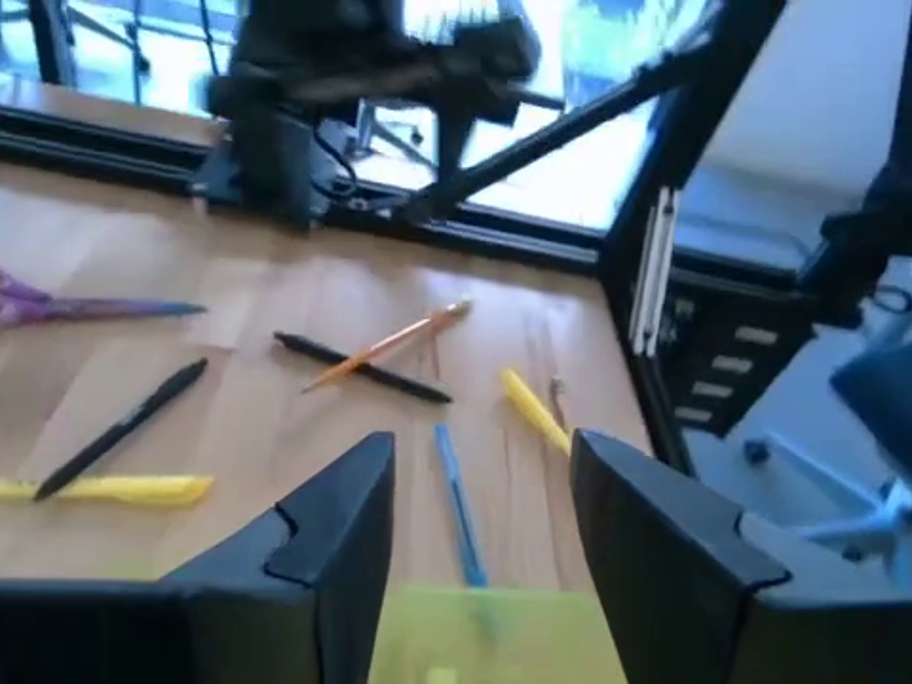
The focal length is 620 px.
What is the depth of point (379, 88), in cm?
35.5
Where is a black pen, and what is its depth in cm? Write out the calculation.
Pixel: (183, 379)
Edges: (35, 497), (205, 361)
Apparent size = sqrt((205 - 35)**2 + (497 - 361)**2) = 218 px
Real size ~ 14.0 cm
Depth = focal length * real size / apparent size = 620 * 14.0 / 218 = 39.8 cm
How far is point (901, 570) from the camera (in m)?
1.344
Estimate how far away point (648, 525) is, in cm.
7.3
